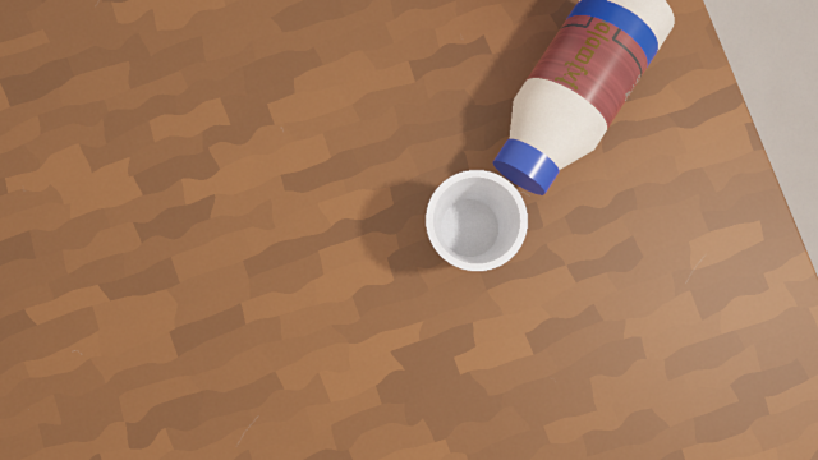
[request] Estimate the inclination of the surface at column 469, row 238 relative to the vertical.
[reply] 90 degrees
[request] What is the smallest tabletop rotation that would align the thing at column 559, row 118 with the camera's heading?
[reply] 34 degrees
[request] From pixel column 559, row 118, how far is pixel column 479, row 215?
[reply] 0.065 m
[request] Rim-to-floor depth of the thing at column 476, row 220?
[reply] 0.036 m
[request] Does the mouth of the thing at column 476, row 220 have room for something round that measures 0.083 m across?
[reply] no
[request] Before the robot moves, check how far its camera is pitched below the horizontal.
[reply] 84 degrees
